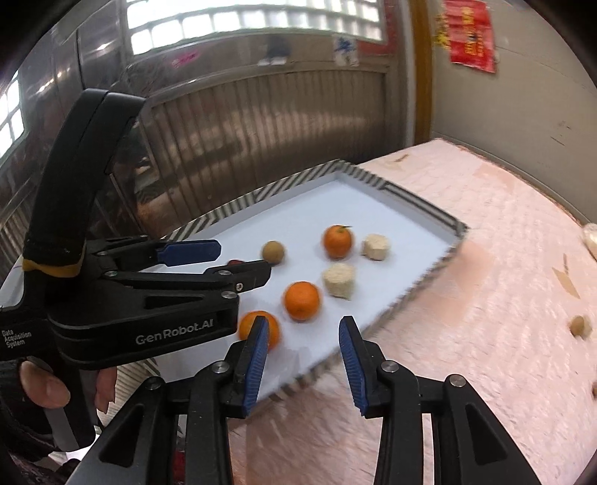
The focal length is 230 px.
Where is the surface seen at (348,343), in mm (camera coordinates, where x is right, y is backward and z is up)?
(22, -99, -36)

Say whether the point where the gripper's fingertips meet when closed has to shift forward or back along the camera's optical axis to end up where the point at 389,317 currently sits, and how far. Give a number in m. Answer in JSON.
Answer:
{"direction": "forward", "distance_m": 0.041}

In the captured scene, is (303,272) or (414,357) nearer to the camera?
(414,357)

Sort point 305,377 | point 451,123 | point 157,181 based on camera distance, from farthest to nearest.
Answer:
point 451,123 → point 157,181 → point 305,377

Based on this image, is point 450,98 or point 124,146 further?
point 450,98

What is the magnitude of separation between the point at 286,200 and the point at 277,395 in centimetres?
26.1

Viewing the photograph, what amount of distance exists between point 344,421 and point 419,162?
0.466 metres

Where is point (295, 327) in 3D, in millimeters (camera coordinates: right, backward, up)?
(-3, -189, -52)

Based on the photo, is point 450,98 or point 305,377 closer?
point 305,377

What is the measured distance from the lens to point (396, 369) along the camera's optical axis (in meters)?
0.072

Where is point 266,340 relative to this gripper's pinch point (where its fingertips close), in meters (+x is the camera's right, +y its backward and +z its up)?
(-0.017, 0.019, -0.001)

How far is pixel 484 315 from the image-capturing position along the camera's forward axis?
165 millimetres

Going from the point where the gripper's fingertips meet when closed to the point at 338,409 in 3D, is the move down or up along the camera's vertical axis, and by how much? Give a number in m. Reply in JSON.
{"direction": "down", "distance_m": 0.067}

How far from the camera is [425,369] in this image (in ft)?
0.481

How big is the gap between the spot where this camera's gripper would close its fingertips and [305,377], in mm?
36

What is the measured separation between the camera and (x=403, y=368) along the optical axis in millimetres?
73

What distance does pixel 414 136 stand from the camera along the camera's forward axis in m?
0.626

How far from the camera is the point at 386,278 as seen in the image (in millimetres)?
211

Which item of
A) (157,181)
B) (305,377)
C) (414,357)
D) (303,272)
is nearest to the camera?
(305,377)

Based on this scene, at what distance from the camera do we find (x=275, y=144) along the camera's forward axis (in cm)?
42.9

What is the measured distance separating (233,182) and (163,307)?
1.326 ft

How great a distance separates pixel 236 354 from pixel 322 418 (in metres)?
0.097

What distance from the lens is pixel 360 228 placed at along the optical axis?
26.5 centimetres

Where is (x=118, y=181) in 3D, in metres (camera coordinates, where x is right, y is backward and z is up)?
(-0.298, -0.273, 0.138)

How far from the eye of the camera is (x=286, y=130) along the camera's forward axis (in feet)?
1.384

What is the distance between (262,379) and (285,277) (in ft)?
0.333

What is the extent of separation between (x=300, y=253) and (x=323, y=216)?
69 mm
